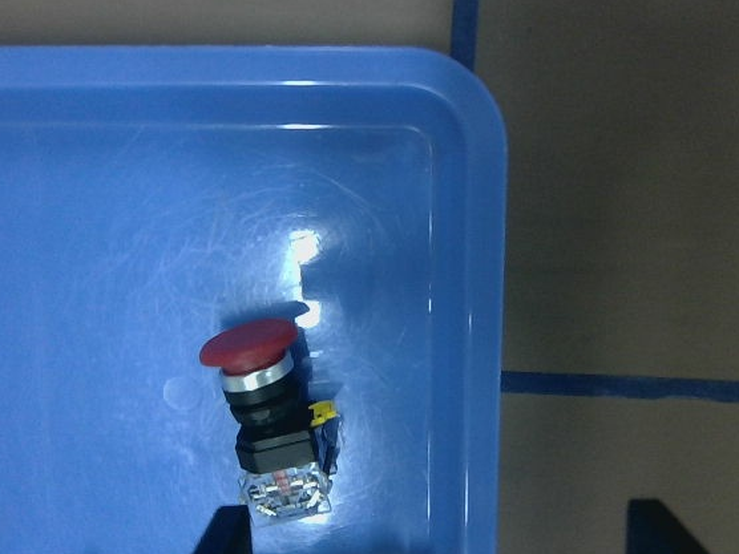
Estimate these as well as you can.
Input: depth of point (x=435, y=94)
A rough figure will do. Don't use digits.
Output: twenty-one centimetres
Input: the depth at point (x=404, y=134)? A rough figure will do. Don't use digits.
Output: twenty-four centimetres
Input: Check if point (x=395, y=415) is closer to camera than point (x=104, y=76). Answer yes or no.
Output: no
